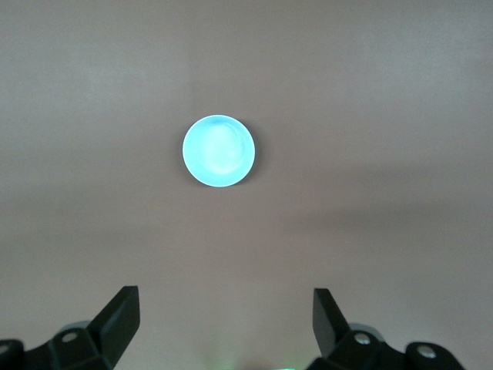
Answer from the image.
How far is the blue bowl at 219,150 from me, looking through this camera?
Around 53.5 cm.
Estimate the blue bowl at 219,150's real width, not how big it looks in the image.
The blue bowl at 219,150: about 12.4 cm.
